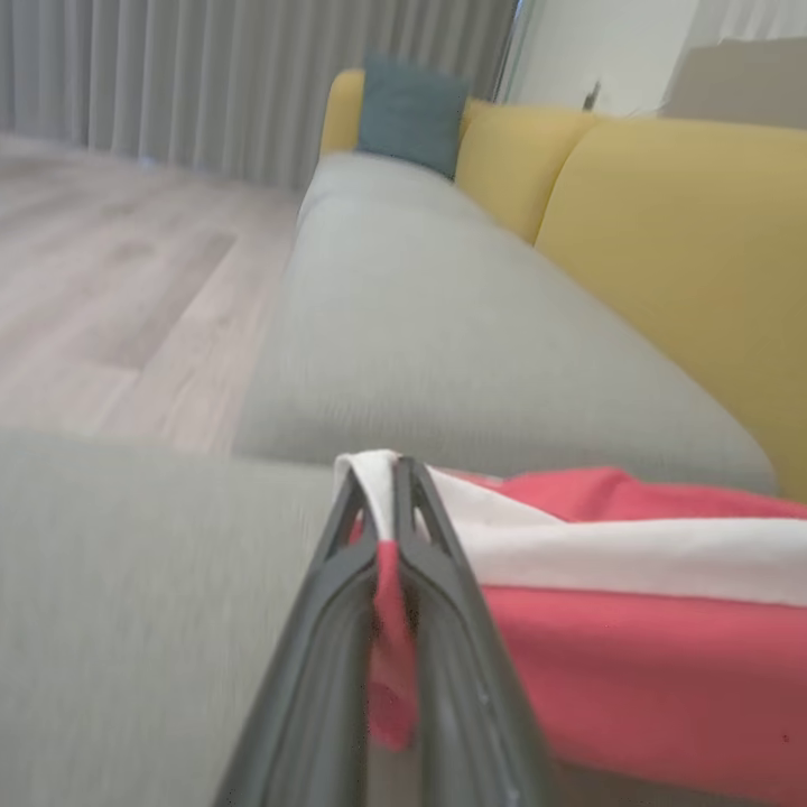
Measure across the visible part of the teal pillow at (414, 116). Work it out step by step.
Actual size ≈ 43.0 cm
Endpoints: (362, 101), (458, 130)
Apparent size = √((458 - 362)² + (130 - 101)²) = 100 px
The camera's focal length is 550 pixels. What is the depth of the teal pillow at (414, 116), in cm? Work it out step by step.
Depth = focal length × actual size / apparent size = 550 × 43.0 / 100 = 236.5 cm
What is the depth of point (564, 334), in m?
0.67
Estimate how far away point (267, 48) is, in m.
2.93
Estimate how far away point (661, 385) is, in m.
0.63
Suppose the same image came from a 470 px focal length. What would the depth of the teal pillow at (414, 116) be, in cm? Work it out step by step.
Depth = focal length × actual size / apparent size = 470 × 43.0 / 100 = 202.1 cm
